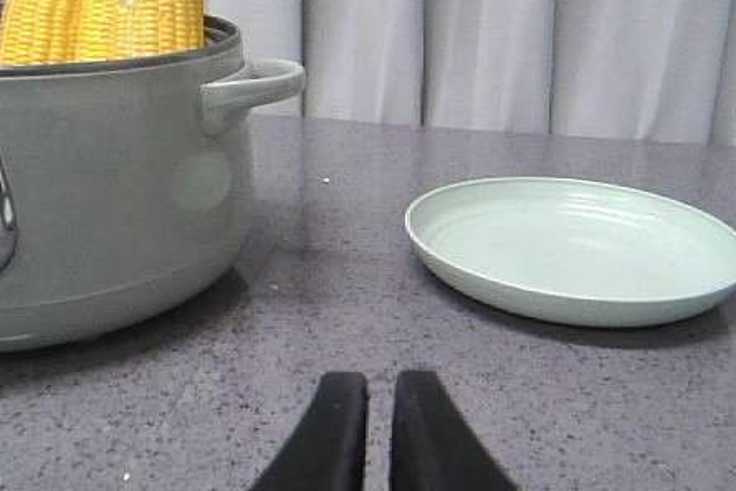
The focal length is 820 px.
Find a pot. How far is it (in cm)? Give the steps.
Pixel: (43, 204)
Opposite edges: (59, 65), (96, 334)
Apparent span = sqrt((96 - 59)^2 + (334 - 65)^2) = 272 px
Real span: about 12.0 cm
Depth = focal length * real span / apparent span = 820 * 12.0 / 272 = 36.2 cm
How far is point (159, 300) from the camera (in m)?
0.382
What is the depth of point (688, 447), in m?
0.335
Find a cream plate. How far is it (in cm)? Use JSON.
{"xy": [569, 252], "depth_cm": 50.1}
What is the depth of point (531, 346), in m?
0.406
